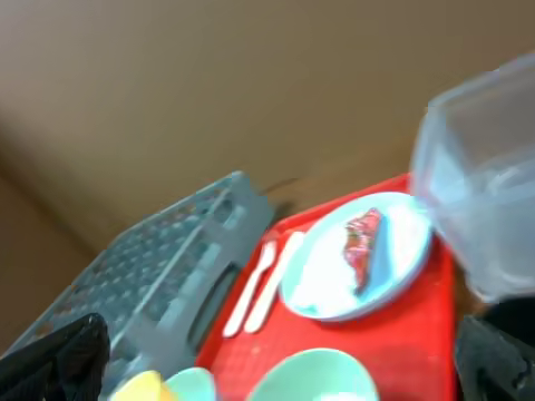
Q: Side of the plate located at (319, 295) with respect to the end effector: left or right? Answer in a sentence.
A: The lateral correction needed for the plate located at (319, 295) is to the right.
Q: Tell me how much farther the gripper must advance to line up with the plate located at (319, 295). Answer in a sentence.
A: The approach depth from the fingertips to the plate located at (319, 295) is about 24.5 centimeters.
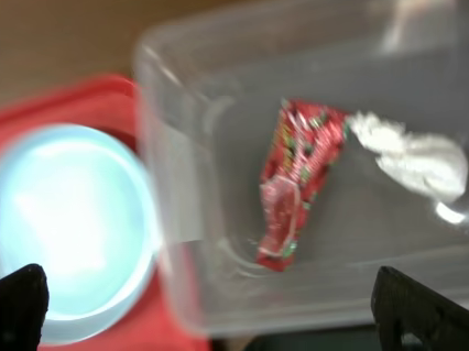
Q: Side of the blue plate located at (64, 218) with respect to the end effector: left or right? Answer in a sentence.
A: The lateral correction needed for the blue plate is to the left.
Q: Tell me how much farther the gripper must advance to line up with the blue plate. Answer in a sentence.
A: The approach depth from the fingertips to the blue plate is about 18.1 centimeters.
